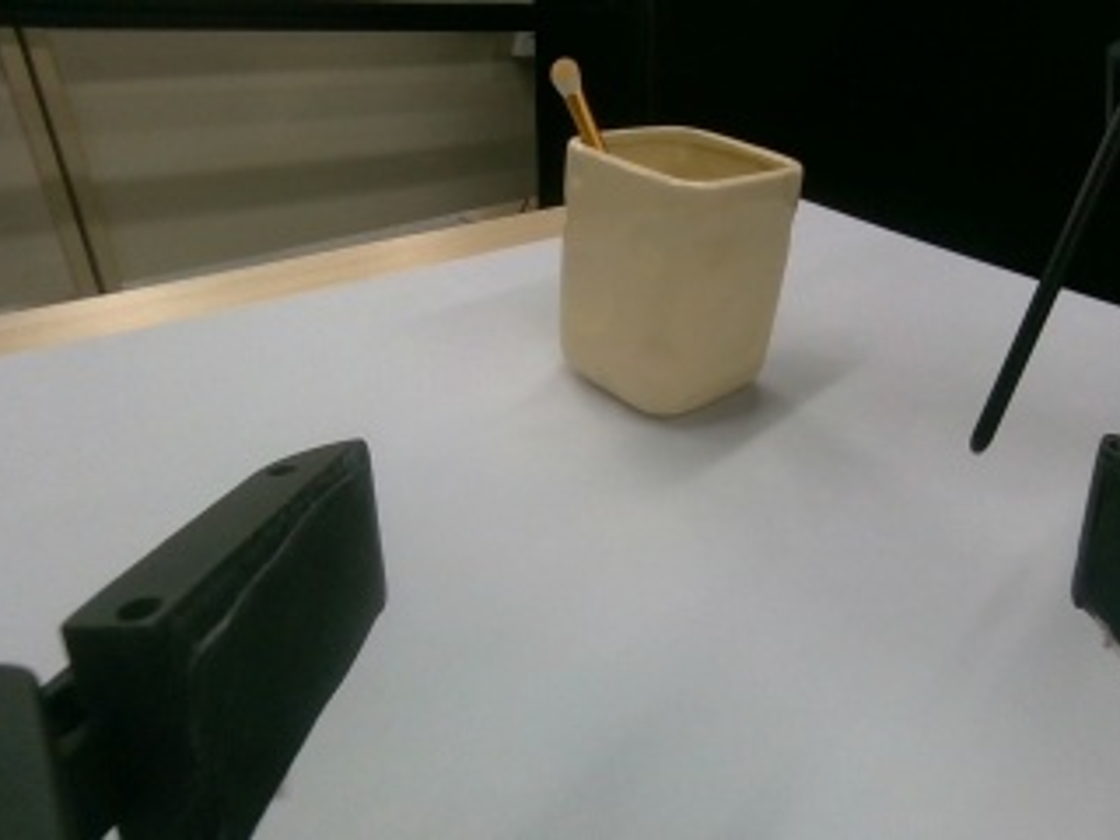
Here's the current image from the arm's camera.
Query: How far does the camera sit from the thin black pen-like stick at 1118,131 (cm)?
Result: The camera sees the thin black pen-like stick at 1118,131 at a depth of 20.1 cm.
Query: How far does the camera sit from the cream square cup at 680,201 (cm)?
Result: The camera sees the cream square cup at 680,201 at a depth of 28.9 cm.
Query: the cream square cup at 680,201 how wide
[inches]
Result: For the cream square cup at 680,201, the width is 3.9 in.
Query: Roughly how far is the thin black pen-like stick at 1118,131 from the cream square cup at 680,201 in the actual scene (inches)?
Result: The distance from the thin black pen-like stick at 1118,131 to the cream square cup at 680,201 is 5.7 in.
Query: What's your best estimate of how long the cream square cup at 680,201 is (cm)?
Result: The actual length of the cream square cup at 680,201 is close to 14.0 cm.
